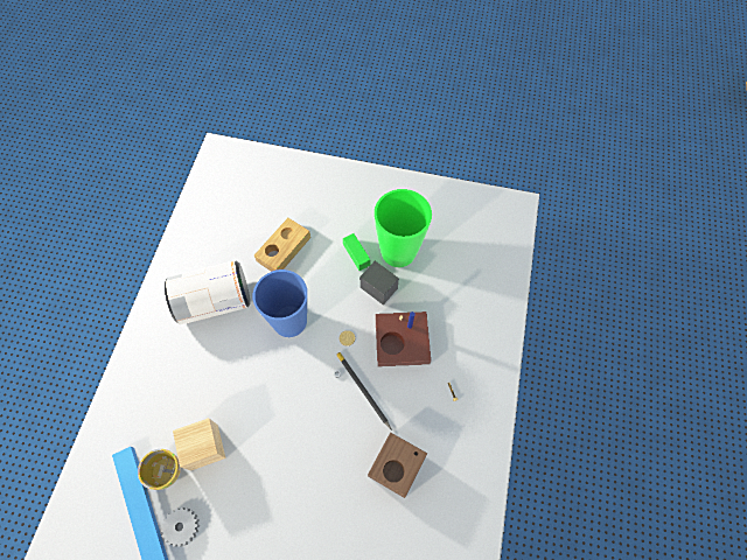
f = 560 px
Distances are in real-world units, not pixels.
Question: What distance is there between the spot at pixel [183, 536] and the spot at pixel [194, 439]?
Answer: About 4.8 inches

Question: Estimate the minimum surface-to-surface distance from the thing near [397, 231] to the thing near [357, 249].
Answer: About 0.8 inches

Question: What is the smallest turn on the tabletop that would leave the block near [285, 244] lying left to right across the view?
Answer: About 55°

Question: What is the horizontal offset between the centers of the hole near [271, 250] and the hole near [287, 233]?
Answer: About 1.5 inches

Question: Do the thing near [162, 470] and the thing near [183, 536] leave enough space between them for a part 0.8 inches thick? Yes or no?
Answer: Yes

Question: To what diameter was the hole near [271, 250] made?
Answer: About 0.9 inches

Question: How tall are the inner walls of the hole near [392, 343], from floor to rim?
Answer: About 0.6 inches

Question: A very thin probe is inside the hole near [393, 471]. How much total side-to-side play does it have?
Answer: About 1.1 inches

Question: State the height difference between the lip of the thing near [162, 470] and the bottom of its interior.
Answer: About 1.2 inches

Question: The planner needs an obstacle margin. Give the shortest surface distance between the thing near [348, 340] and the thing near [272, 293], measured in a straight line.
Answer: About 2.1 inches

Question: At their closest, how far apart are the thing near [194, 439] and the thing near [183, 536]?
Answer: About 1.9 inches

